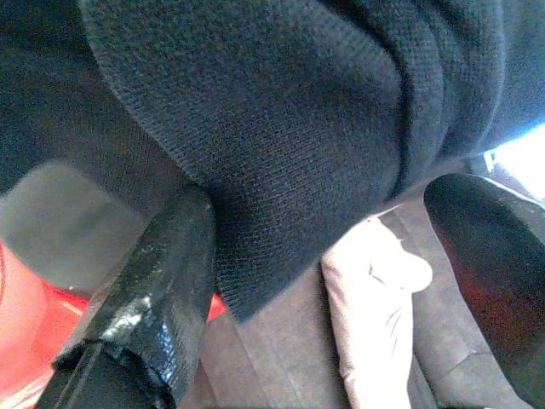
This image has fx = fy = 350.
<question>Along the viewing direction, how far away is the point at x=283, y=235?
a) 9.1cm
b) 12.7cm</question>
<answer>a</answer>
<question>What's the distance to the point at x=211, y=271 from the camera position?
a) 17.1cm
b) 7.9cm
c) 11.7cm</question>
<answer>b</answer>
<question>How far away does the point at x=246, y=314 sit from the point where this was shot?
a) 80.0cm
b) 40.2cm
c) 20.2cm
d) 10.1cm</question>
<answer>d</answer>
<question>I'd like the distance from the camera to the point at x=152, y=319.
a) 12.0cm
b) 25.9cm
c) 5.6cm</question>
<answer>c</answer>
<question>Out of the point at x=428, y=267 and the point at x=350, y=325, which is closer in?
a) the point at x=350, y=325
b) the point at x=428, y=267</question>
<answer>a</answer>
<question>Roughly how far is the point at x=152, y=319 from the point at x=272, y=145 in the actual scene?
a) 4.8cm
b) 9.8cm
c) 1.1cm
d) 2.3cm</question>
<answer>a</answer>
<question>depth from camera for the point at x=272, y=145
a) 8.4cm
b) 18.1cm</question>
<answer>a</answer>
